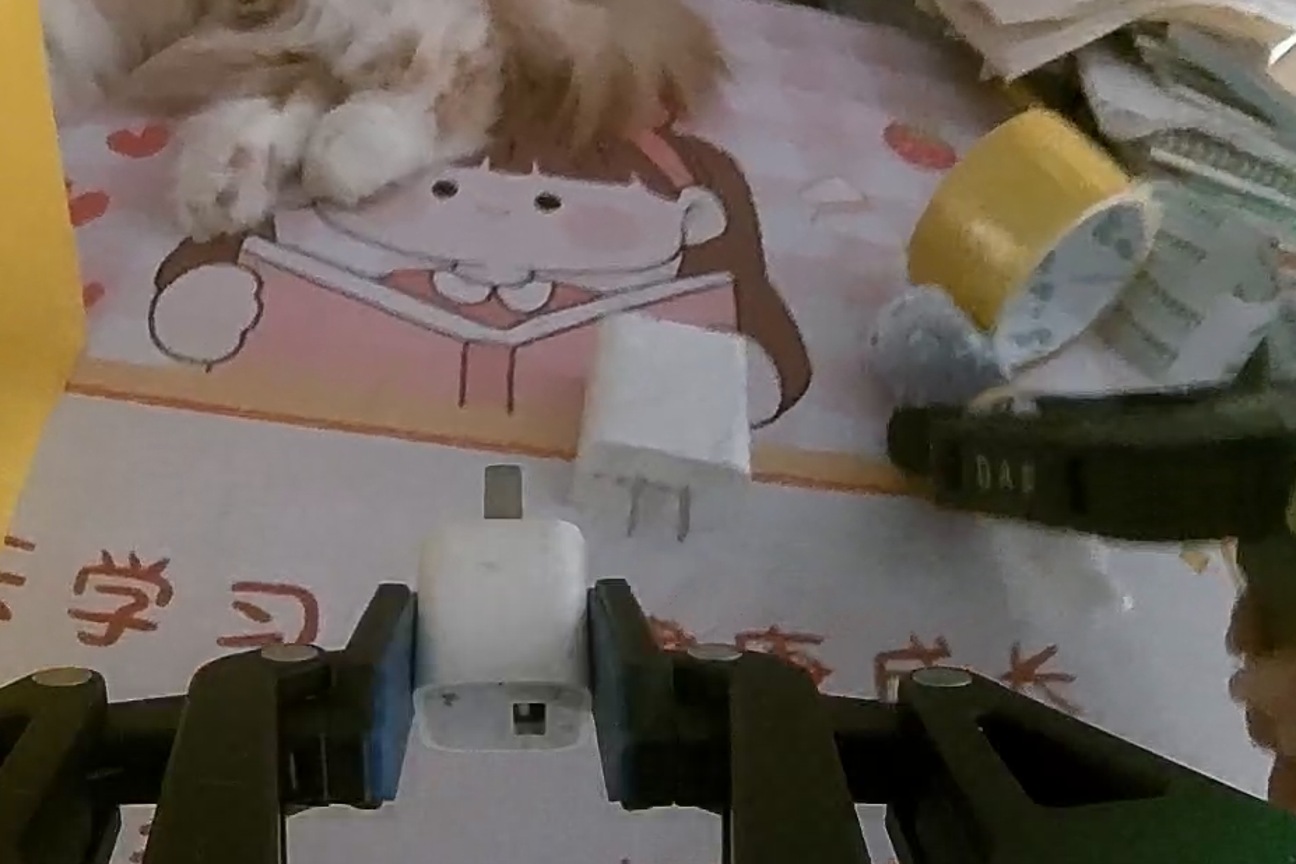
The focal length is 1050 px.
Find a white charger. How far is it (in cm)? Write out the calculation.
Pixel: (504, 680)
Opposite edges: (417, 608), (585, 608)
Size in the image = 585 - 417 = 168 px
Real size ≈ 2.2 cm
Distance = focal length * real size / size in the image = 1050 * 2.2 / 168 = 13.8 cm
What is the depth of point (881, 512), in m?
0.282
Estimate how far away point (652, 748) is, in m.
0.094
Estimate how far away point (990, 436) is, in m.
0.200
